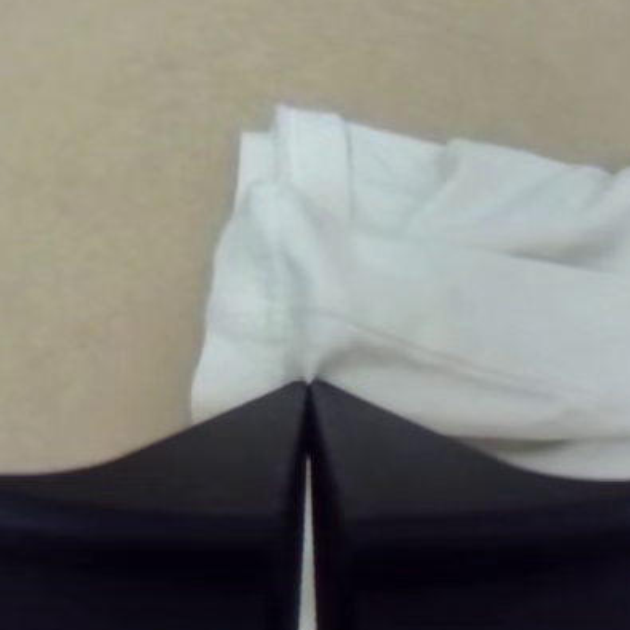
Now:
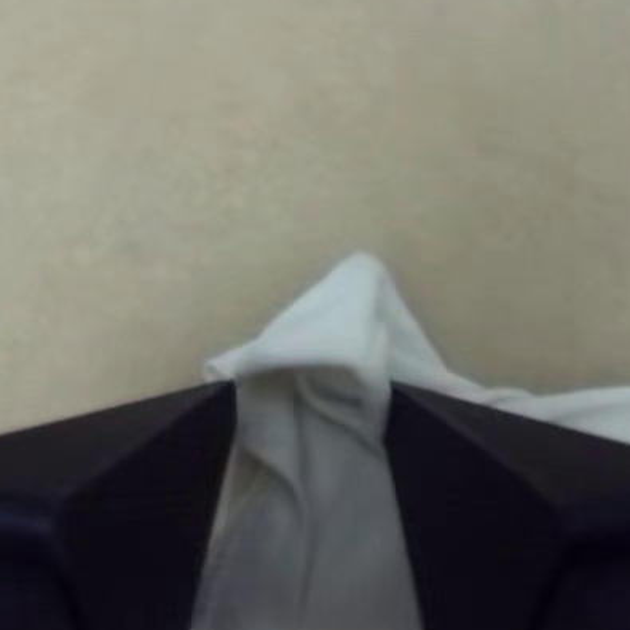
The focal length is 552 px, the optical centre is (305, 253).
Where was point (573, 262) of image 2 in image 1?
[457, 71]
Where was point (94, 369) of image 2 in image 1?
[145, 130]
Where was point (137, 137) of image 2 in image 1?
[169, 9]
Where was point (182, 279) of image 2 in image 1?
[203, 79]
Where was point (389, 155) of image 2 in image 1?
[330, 14]
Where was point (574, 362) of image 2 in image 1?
[464, 126]
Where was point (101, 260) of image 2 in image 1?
[149, 72]
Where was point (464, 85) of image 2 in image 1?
out of view
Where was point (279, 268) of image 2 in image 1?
[264, 71]
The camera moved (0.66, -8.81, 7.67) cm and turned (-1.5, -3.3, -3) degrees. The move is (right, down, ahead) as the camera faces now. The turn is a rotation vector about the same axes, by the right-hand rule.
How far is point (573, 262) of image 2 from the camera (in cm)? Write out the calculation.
Match in image 1: (457, 71)
Lens distortion: too large to triangulate
Depth ≈ 15.3 cm
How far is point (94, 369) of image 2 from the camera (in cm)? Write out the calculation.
Match in image 1: (145, 130)
Lens distortion: too large to triangulate
Depth ≈ 13.6 cm
